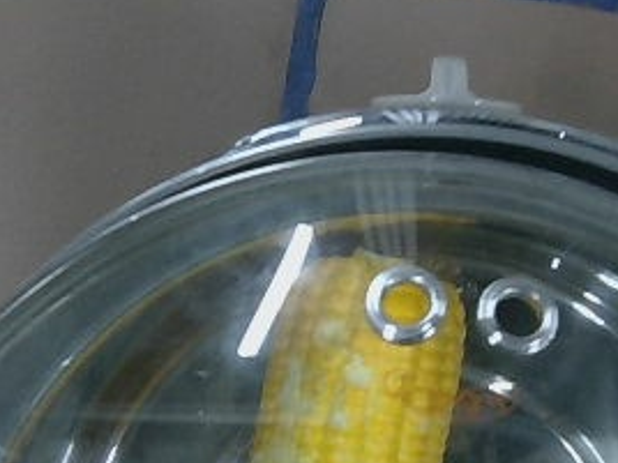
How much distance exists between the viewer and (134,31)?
366 mm

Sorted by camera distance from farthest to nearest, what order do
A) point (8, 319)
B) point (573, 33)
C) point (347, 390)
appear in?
point (573, 33), point (347, 390), point (8, 319)

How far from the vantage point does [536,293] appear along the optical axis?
0.828 feet

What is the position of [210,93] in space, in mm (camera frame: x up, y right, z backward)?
(46, -32, -363)

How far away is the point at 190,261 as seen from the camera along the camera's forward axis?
0.771 feet

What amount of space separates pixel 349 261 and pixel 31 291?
72mm

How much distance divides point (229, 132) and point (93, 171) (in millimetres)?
48

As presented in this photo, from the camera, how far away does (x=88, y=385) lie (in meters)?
0.24

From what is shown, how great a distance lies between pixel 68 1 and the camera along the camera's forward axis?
0.37 metres

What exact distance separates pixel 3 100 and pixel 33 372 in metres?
0.16

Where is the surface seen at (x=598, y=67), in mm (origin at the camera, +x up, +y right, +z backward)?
(54, 96, -351)

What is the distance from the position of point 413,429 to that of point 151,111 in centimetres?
15.9

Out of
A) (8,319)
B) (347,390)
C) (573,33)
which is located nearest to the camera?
(8,319)

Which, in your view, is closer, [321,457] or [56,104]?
[321,457]

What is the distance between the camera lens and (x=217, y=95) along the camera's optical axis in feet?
1.19

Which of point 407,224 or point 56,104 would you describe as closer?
point 407,224

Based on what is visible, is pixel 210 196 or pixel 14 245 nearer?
pixel 210 196

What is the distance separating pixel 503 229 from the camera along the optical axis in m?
0.24

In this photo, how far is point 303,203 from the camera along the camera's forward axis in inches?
9.15

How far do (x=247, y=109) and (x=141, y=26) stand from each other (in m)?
0.04

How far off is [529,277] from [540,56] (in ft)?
0.42

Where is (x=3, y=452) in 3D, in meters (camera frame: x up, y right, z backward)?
(-0.049, -0.067, -0.235)

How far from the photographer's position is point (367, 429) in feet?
0.84
